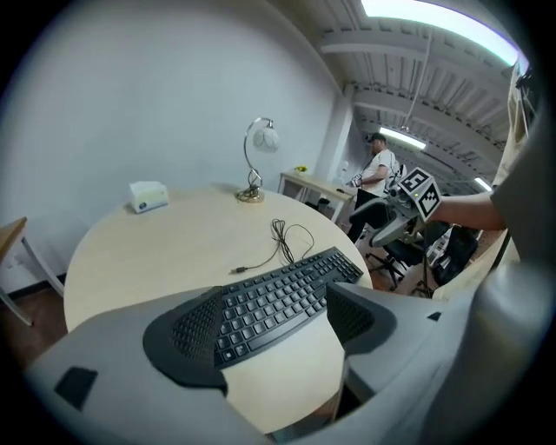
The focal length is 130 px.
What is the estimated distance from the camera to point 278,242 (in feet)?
1.302

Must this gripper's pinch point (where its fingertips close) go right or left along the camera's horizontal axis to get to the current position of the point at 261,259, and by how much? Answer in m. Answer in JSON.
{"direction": "left", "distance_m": 0.048}

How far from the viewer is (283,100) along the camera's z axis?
1.244 m

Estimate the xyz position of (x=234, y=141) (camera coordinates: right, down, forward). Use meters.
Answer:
(-0.419, -0.789, 1.140)

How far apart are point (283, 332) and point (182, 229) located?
1.231 ft

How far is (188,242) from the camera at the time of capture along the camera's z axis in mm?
310

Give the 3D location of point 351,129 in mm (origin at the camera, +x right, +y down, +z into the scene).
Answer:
(2147, -2698, 3071)

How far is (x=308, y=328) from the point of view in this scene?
194mm

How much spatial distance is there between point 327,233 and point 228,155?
118.1 centimetres

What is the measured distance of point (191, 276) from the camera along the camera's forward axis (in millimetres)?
231

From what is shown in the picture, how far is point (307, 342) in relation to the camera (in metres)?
0.171

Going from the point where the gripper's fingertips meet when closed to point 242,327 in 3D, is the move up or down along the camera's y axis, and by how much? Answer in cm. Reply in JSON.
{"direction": "down", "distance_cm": 11.2}

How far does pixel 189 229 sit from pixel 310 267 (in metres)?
0.362

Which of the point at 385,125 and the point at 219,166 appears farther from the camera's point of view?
the point at 385,125

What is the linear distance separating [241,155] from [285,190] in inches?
40.77

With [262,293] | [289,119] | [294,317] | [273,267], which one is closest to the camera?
[294,317]

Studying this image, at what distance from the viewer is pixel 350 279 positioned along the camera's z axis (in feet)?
0.992

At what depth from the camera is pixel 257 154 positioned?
1.429 m

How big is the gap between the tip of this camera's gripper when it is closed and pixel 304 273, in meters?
0.206

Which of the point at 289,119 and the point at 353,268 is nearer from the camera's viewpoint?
the point at 353,268

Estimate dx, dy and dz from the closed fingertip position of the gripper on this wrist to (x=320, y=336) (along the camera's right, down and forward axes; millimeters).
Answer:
(66, 150, 71)

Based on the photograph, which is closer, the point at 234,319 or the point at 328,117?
the point at 234,319

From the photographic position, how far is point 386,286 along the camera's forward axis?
1.430 metres

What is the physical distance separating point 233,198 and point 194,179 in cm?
72.5

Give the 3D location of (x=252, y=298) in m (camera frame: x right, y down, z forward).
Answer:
(-0.046, 0.141, 0.218)

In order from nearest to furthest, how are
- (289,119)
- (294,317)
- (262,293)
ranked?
(294,317)
(262,293)
(289,119)

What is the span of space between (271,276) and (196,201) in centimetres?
47.8
